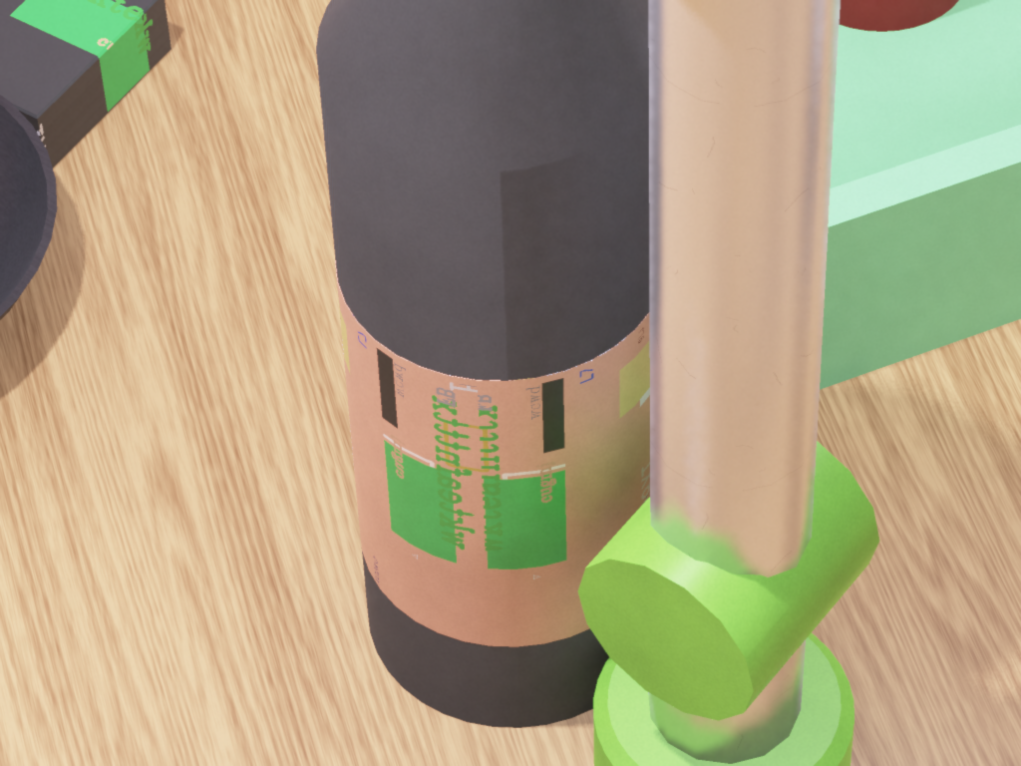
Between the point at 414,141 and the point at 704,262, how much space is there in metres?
0.079

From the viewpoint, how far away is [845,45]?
3.876 feet

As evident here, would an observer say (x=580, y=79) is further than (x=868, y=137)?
No

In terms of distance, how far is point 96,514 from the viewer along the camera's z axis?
1.061m

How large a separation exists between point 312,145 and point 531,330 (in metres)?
0.303

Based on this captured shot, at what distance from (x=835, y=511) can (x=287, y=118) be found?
0.330 metres

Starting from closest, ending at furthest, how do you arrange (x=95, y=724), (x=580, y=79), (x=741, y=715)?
(x=580, y=79) < (x=741, y=715) < (x=95, y=724)

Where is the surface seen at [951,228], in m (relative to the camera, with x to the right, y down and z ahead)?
(0.134, -0.047, 1.054)

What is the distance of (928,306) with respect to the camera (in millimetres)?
1078

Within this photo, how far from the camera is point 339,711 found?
101.1 centimetres

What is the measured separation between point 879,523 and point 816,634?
0.154ft

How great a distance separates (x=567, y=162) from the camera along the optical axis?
2.730ft

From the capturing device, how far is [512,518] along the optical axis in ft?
3.054

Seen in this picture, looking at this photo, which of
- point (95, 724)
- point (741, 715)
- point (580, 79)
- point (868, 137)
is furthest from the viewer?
point (868, 137)

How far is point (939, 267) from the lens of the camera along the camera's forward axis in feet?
3.498

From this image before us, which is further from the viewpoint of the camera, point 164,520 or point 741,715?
point 164,520

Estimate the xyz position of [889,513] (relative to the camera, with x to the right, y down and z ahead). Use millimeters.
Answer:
(115, 40, 1054)

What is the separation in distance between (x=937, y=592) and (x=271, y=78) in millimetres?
305

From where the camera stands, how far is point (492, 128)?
2.707ft

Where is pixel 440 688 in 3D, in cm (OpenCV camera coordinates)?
(-2.0, 8.8, 100.0)

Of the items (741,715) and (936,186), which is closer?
(741,715)

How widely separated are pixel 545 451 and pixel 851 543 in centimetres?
8.4

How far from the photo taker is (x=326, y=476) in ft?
3.505
